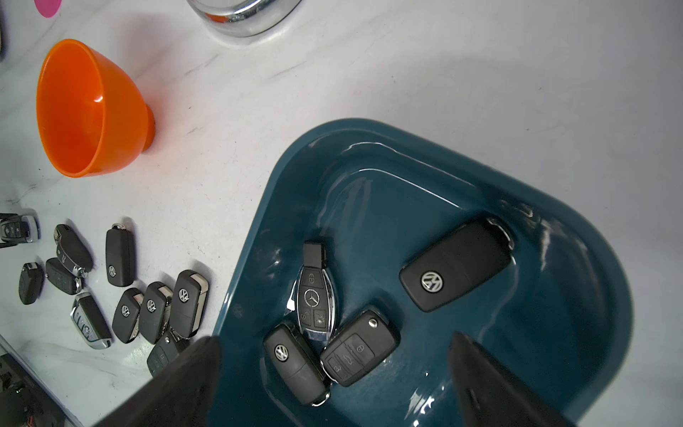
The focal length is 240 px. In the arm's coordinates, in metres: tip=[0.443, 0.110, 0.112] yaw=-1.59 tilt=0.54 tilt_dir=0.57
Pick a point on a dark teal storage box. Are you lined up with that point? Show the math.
Dark teal storage box: at (258, 236)
Spot straight below the gripper: (372, 281)
Error right in the picture ≈ -0.059 m
Error up in the picture ≈ 0.037 m
Picture right, in the arm's axes = (cos(yaw), sin(yaw)) = (cos(-1.59), sin(-1.59)) = (-0.019, -1.000)
Picture up, in the arm's axes = (-sin(yaw), cos(yaw)) = (1.000, -0.019)
Move = error right × picture right + error up × picture up = -0.059 × (-0.019, -1.000) + 0.037 × (1.000, -0.019) = (0.038, 0.058) m
New position = tip + move = (0.443, 0.110) + (0.038, 0.058) = (0.481, 0.168) m
Distance to move = √(0.038² + 0.058²) = 0.069 m
Lined up (within 0.02 m)? 0.069 ≥ 0.02, so no
